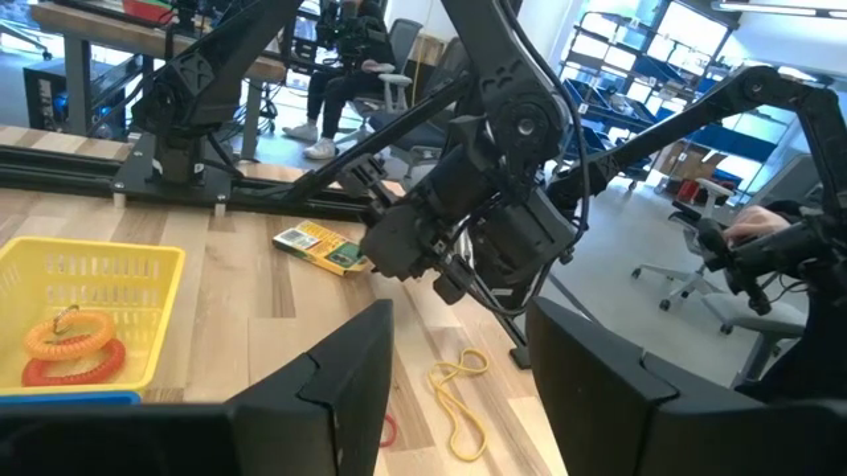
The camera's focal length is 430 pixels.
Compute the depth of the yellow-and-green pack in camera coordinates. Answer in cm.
Around 51.8 centimetres.
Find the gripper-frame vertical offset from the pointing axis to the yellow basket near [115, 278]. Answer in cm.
It's 9.0 centimetres down.
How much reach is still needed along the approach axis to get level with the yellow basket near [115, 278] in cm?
21.8 centimetres from the fingertips.
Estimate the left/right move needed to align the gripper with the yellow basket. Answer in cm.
26.4 centimetres to the left.
